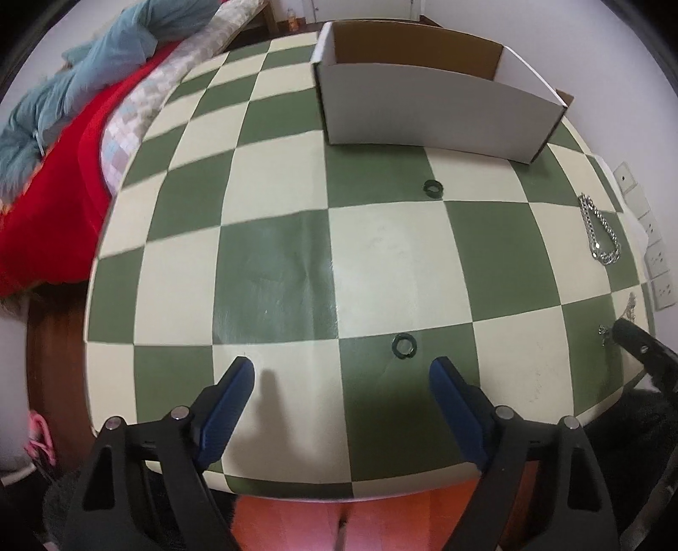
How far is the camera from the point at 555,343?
124mm

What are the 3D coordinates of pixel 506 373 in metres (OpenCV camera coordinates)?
(0.096, 0.050, 0.123)

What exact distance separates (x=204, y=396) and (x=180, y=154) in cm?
23.3

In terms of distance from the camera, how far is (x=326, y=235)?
15.5cm

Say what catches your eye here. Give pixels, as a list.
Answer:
- small dark ring (404, 346)

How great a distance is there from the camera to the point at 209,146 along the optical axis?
0.630 feet

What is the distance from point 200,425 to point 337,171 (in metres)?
0.168

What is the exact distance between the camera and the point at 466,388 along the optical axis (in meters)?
0.082

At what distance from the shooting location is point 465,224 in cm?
15.1

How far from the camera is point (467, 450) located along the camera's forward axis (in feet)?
0.208

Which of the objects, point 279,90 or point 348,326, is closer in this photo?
point 348,326

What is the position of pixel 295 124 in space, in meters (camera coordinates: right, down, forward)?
(-0.039, -0.140, 0.189)

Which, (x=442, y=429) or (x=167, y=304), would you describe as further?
(x=167, y=304)

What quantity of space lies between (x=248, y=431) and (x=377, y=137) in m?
0.212

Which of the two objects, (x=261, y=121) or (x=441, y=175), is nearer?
(x=441, y=175)

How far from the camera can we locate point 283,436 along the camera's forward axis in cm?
12.2

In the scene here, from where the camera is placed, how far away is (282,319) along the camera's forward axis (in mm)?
142

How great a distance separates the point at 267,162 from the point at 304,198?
0.051m
